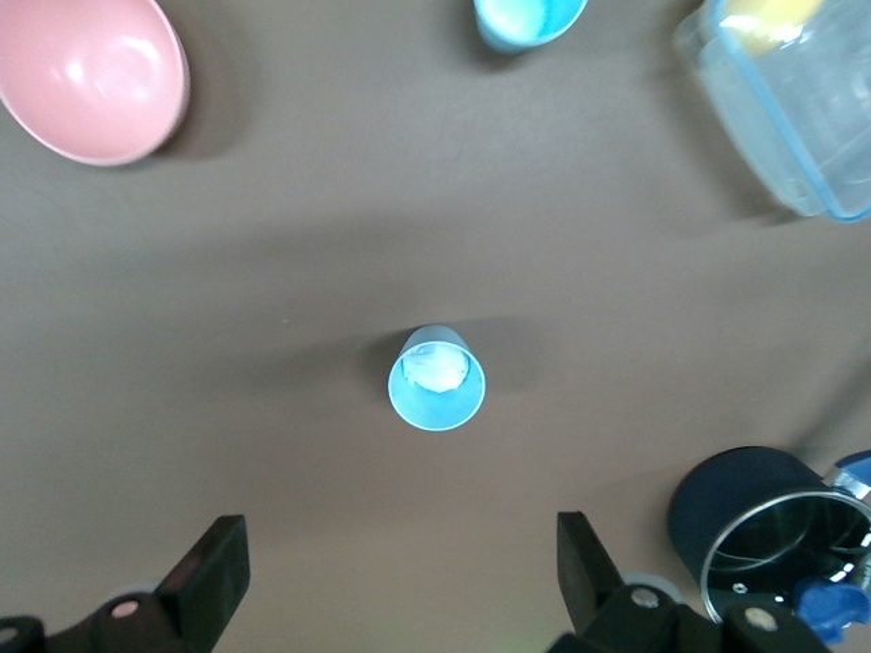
I need the distance from the fingertips to the sky-blue cup @ (430,411). In inches, please. Round it.
About 11 in.

